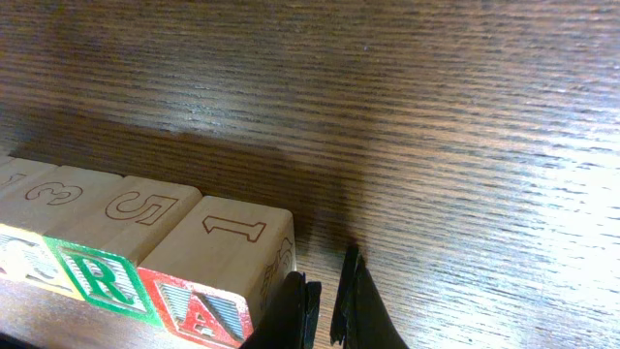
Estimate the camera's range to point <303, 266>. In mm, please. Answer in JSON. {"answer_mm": 105}
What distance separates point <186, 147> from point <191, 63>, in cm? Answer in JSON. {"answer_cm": 2.6}
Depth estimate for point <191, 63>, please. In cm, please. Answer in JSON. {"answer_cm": 7.7}
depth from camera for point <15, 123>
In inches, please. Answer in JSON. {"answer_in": 4.4}
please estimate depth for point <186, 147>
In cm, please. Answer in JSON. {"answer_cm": 9.3}
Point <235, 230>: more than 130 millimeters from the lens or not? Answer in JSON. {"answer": false}
